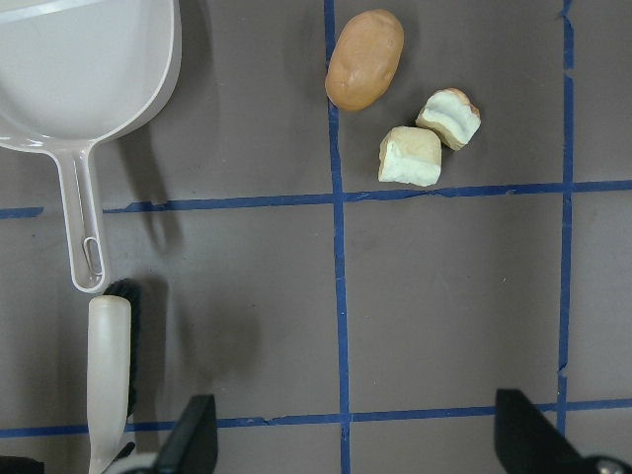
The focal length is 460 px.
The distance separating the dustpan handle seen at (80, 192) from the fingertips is 335 mm.
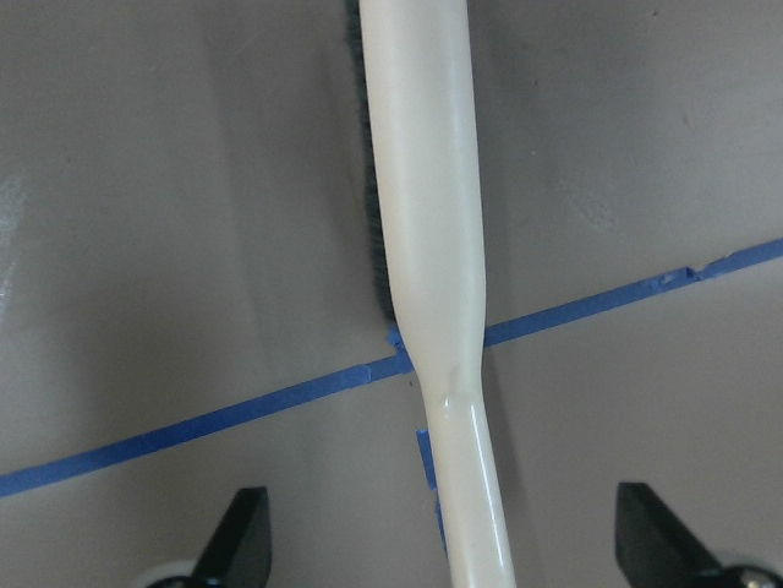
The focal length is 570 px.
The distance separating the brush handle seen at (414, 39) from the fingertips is 148 mm.
